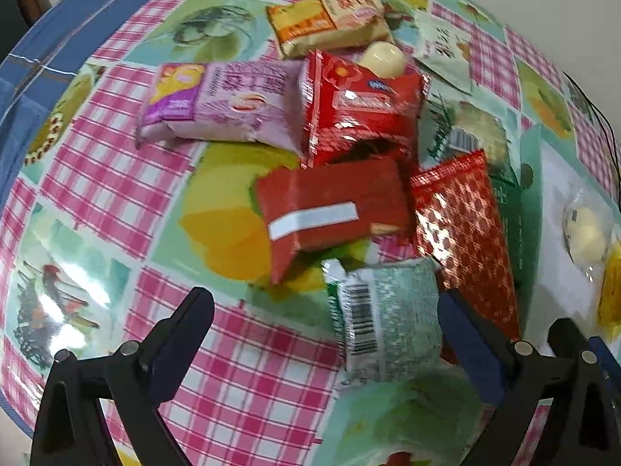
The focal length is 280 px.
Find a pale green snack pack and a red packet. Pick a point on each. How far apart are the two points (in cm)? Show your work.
Pale green snack pack: at (383, 308), depth ≈ 12.2 cm
Red packet: at (314, 209), depth ≈ 13.0 cm
Offset across the image ≈ 5.7 cm
Depth offset = 13.0 - 12.2 = 0.8 cm
Distance = sqrt(offset across the image^2 + depth offset^2) = sqrt(5.7^2 + 0.8^2) = 5.8 cm
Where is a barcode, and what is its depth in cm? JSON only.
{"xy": [462, 140], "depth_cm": 17.0}
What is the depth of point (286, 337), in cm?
13.4
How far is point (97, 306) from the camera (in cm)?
11.6
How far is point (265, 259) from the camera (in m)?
0.144
